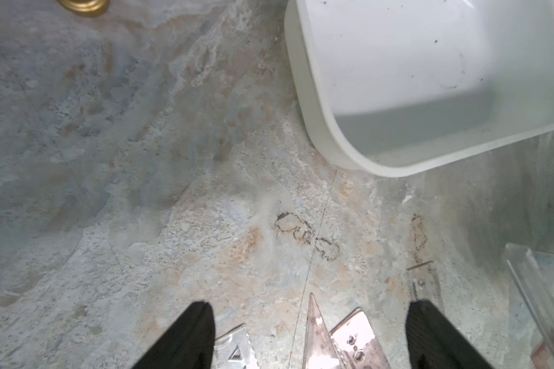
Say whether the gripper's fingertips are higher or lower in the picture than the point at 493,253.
Lower.
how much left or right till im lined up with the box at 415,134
Right: 96 mm.
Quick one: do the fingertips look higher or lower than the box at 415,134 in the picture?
Lower.
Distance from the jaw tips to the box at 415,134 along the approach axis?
Approx. 176 mm.
